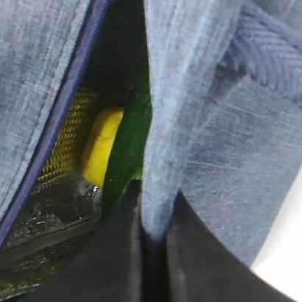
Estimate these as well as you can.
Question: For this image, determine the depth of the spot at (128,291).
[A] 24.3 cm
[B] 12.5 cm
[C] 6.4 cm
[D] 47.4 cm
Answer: C

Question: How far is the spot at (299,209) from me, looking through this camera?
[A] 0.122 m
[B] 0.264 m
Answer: B

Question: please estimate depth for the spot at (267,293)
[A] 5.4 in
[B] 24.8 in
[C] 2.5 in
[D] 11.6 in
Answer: C

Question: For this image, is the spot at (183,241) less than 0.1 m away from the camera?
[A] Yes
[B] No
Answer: A

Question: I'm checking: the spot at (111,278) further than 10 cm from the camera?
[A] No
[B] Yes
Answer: A

